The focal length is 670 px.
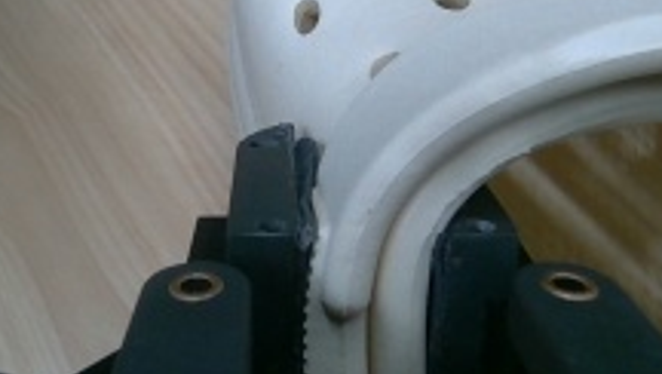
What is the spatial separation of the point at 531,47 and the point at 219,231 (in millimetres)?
44

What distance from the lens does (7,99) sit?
249mm

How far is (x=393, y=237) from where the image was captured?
0.078 metres

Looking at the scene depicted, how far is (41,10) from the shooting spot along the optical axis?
26.7 cm

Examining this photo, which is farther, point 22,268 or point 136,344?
point 22,268

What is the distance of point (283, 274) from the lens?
0.250 ft

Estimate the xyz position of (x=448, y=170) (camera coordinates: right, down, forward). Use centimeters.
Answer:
(1.3, -0.2, 7.6)

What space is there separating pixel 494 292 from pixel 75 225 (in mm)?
176

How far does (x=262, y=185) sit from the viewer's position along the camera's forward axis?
85 mm

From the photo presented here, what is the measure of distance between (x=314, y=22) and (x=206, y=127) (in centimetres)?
12.6

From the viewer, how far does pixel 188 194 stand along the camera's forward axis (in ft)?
0.715

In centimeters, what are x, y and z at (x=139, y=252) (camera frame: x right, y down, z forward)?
(-6.1, 2.1, 21.2)

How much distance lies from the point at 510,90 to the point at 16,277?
7.58 inches

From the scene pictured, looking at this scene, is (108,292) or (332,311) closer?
(332,311)

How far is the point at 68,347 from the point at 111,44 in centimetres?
11.6

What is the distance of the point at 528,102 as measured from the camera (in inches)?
2.85

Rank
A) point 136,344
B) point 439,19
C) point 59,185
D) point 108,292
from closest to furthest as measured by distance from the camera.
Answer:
point 136,344, point 439,19, point 108,292, point 59,185

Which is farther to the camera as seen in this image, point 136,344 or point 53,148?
point 53,148

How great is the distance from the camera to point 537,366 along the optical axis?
66 millimetres

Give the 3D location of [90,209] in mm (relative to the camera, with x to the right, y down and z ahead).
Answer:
(-81, 8, 221)

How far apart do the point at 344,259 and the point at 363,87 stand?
0.088 feet

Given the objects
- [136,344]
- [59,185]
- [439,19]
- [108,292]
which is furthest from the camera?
[59,185]

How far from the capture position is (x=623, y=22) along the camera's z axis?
0.235 feet
